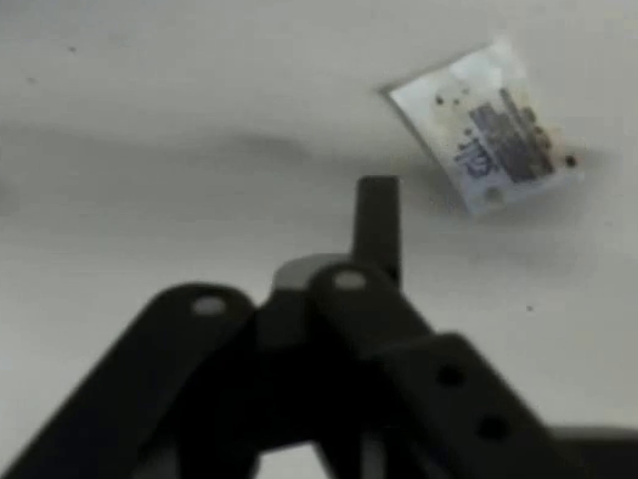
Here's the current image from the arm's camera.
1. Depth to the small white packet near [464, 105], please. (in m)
~0.185 m
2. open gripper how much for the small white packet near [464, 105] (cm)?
~2.4 cm
